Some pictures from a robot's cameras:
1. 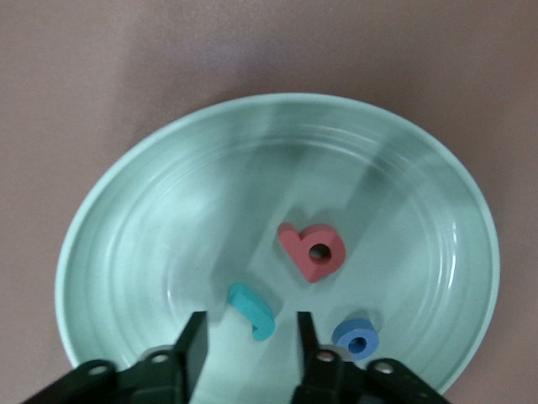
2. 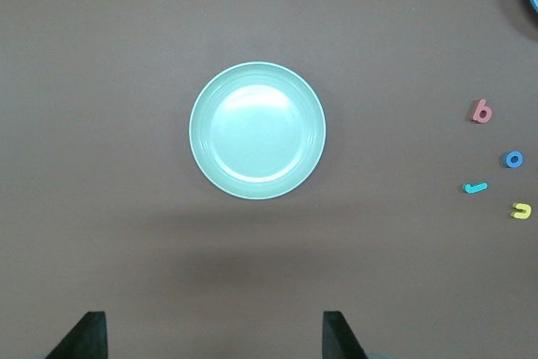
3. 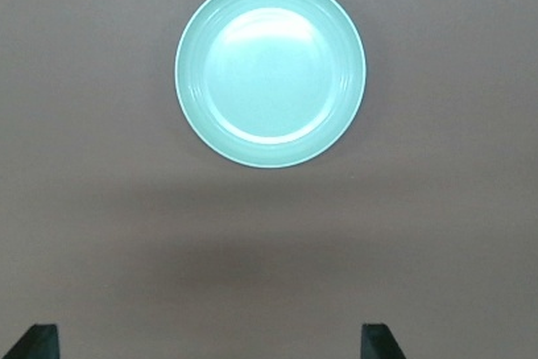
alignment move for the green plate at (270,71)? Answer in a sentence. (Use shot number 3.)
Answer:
Depth aside, aligning with the green plate at (270,71) needs a move of 1.5 inches to the right and 4.0 inches up.
